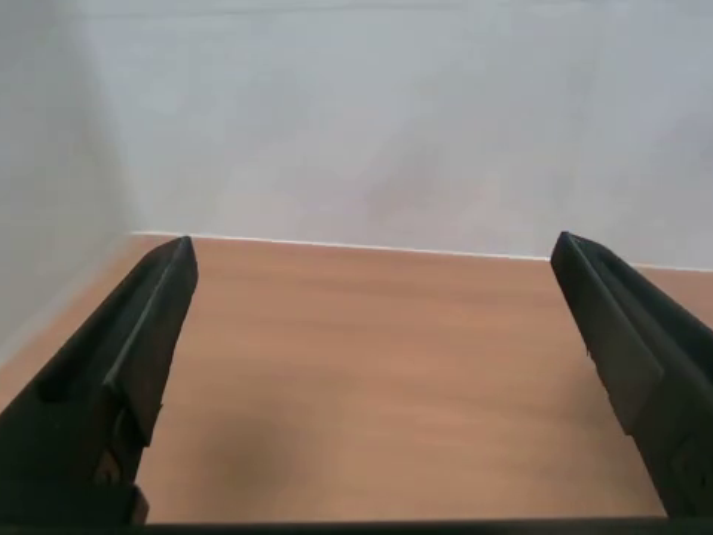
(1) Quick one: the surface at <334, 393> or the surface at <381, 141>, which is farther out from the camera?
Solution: the surface at <381, 141>
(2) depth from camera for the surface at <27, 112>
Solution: 26.7 in
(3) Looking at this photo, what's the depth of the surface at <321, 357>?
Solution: 24.7 in
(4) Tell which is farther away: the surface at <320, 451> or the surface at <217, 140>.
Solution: the surface at <217, 140>
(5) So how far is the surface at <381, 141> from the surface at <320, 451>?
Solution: 18.1 in
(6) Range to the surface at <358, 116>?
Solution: 28.8 in
